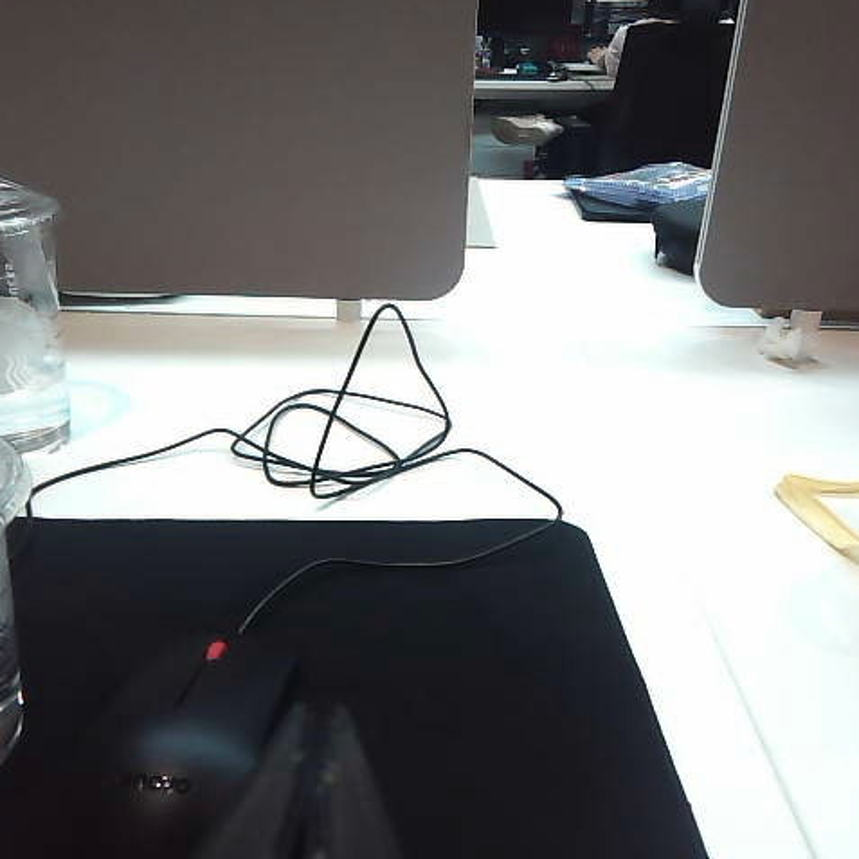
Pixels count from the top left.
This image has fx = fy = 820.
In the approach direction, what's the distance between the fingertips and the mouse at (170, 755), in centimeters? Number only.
10.3
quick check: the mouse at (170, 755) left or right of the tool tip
left
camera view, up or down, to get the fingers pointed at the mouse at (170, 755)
down
